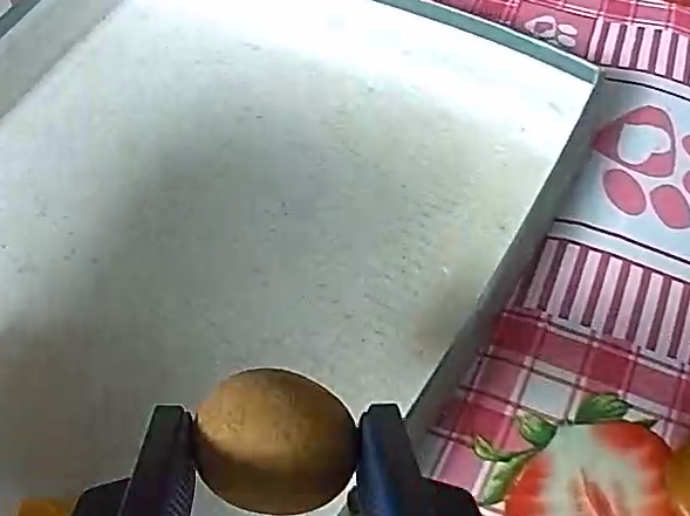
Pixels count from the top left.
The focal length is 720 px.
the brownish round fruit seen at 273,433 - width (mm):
25
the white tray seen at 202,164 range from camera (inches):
9.3
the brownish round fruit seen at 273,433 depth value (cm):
10.8
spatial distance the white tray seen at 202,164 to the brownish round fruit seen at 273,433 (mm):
142
